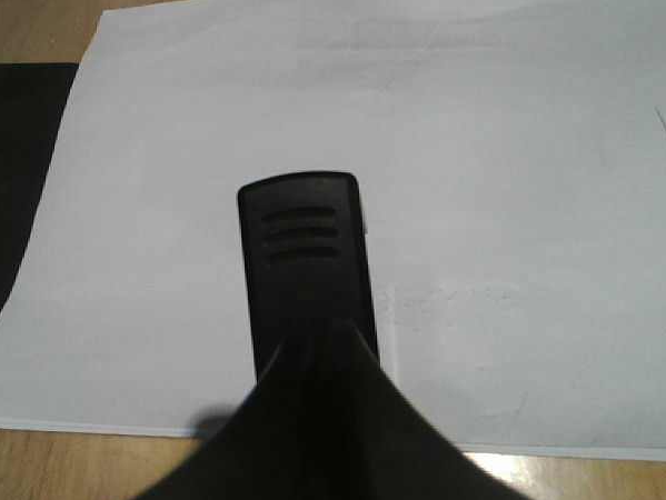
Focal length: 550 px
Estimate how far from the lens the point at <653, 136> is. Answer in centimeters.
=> ~22.1 centimeters
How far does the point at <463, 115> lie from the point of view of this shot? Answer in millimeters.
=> ~236 millimeters
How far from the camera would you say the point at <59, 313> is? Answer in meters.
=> ~0.230 meters
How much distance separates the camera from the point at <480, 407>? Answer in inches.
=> ~7.8 inches
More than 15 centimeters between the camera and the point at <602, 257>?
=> yes
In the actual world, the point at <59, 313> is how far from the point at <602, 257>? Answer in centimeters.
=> ~21.5 centimeters
